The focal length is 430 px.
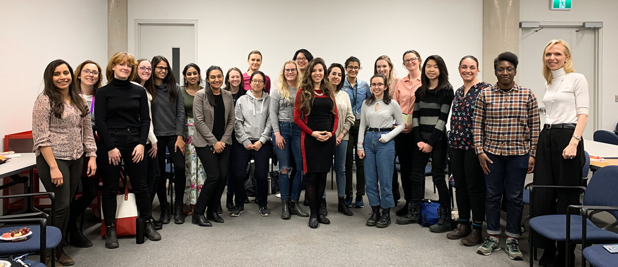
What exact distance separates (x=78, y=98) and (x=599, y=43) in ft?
26.4

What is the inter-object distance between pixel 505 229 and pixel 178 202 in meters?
2.96

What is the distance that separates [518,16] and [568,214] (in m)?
5.92

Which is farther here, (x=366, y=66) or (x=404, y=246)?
(x=366, y=66)

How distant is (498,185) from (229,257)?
2064 mm

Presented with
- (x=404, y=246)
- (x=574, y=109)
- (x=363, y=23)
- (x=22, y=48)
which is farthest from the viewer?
(x=363, y=23)

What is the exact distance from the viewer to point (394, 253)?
10.8 feet

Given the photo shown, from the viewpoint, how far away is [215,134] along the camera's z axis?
13.3 ft

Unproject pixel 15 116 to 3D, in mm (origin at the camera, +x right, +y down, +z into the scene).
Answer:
(-3103, -180, 4566)

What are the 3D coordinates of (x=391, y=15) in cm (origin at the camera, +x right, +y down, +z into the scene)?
(139, -200, 730)

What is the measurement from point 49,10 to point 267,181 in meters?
3.42

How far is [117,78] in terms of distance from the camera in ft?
10.9

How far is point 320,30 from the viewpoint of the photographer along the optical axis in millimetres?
7254

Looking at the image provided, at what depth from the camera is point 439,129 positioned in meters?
3.75

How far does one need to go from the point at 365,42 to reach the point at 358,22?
1.16ft

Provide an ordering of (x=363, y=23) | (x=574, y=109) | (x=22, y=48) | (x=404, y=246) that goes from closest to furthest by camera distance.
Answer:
(x=574, y=109), (x=404, y=246), (x=22, y=48), (x=363, y=23)

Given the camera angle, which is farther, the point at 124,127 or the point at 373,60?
the point at 373,60

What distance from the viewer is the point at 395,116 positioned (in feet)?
13.0

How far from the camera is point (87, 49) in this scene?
20.5ft

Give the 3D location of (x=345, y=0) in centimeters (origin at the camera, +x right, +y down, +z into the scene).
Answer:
(62, -223, 727)

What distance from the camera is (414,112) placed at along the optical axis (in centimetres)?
395

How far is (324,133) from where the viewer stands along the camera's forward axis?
3912 millimetres

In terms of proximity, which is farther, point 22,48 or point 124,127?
point 22,48
